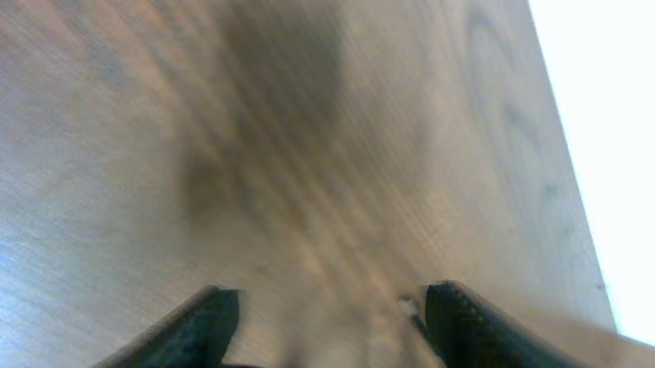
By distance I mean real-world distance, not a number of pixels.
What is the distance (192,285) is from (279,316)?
57mm

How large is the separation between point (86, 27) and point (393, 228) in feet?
0.68

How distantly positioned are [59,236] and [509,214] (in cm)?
36.6

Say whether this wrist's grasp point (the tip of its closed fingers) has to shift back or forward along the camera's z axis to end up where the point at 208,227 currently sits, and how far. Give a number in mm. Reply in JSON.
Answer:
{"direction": "forward", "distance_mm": 71}

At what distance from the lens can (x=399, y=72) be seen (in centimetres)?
23.3

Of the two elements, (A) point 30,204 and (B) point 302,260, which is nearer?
(A) point 30,204

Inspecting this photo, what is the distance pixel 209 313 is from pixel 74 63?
0.395 feet

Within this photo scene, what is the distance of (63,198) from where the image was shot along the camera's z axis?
0.13 meters

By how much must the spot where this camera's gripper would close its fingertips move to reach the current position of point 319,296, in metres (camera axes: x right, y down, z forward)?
(-0.006, 0.038, 0.117)

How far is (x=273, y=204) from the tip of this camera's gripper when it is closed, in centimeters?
9.9

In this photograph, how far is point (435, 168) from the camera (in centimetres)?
26.7

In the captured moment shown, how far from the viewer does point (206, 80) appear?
0.16 meters

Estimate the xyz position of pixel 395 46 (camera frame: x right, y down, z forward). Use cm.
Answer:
(4.5, -9.5, 22.8)

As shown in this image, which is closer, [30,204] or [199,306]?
[199,306]

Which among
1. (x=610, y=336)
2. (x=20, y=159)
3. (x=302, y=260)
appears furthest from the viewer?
(x=610, y=336)

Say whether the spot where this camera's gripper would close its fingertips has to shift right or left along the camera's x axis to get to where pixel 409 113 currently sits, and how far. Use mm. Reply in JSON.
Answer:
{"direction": "right", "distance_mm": 59}

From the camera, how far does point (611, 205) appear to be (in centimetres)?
45.9

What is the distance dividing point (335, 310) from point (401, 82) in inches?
6.46

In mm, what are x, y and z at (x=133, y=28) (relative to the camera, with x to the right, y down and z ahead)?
(-84, -67, 140)

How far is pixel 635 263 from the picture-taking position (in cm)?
51.2

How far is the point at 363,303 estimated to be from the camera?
23.6cm

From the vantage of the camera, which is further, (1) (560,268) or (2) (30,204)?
(1) (560,268)

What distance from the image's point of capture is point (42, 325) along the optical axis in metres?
0.13

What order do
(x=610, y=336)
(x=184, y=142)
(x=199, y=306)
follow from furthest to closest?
(x=610, y=336)
(x=184, y=142)
(x=199, y=306)

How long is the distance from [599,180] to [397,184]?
367 millimetres

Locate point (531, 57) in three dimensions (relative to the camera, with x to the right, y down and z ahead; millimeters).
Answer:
(209, -132, 342)

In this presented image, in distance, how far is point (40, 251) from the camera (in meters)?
0.13
